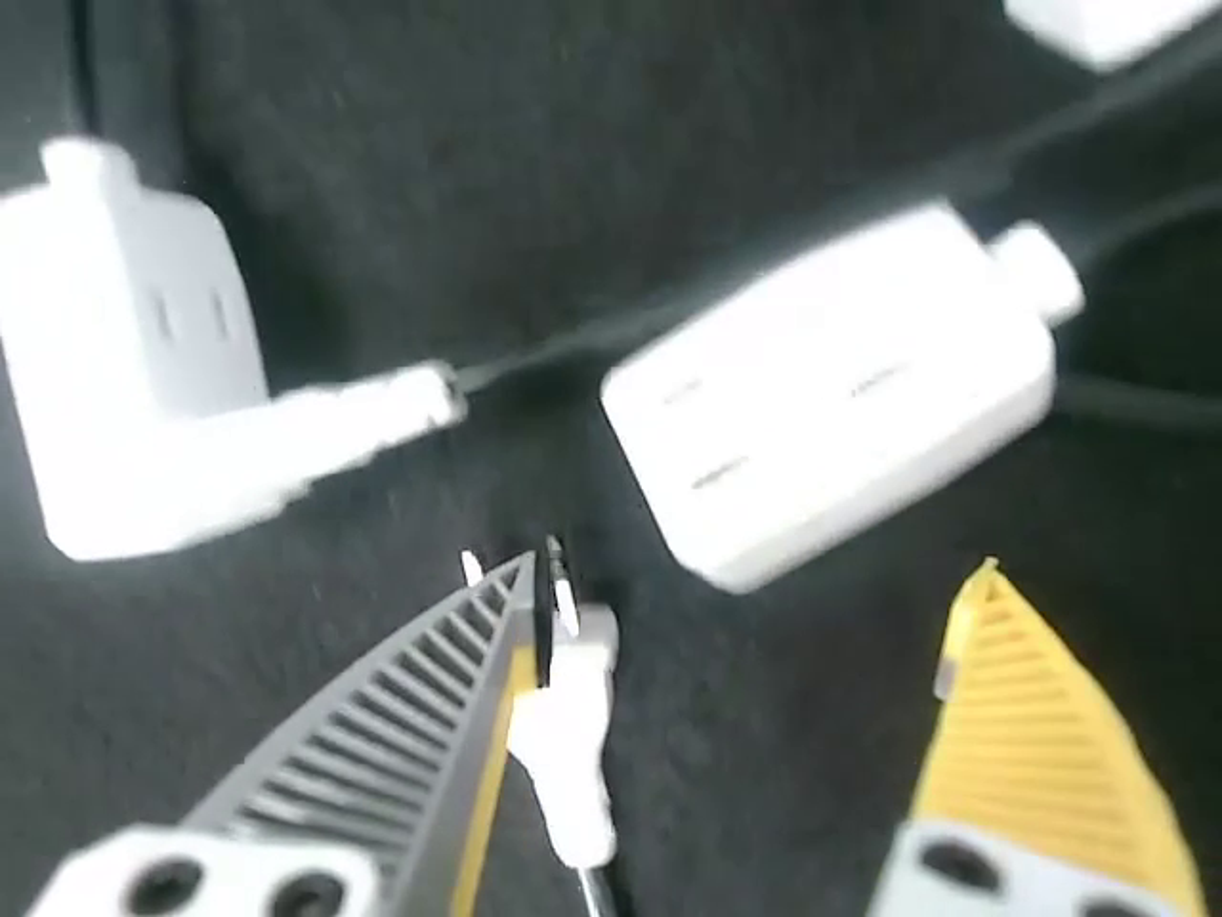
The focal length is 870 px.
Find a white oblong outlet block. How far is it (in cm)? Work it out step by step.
Location: (841, 411)
Opposite edges: (644, 496), (1049, 270)
Span in the image = sqrt((1049 - 644)**2 + (496 - 270)**2) = 464 px
True span ~ 5.5 cm
Depth = focal length * true span / span in the image = 870 * 5.5 / 464 = 10.3 cm
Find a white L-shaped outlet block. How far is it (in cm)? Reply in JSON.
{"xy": [134, 363], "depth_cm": 11.3}
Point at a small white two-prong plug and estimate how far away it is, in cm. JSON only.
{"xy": [569, 736], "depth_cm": 13.2}
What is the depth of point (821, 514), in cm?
10.7
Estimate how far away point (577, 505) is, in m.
0.135
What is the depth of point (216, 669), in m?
0.151
